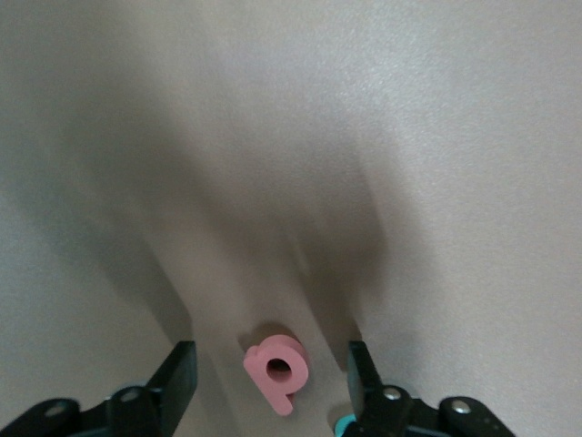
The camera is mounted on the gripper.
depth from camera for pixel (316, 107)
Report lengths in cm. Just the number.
13.1
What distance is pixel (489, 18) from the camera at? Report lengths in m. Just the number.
0.119
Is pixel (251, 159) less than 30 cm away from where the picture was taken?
Yes
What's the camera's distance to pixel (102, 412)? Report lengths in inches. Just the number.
4.3
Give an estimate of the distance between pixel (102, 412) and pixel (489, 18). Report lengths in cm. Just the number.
18.2
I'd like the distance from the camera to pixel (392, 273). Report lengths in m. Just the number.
0.142
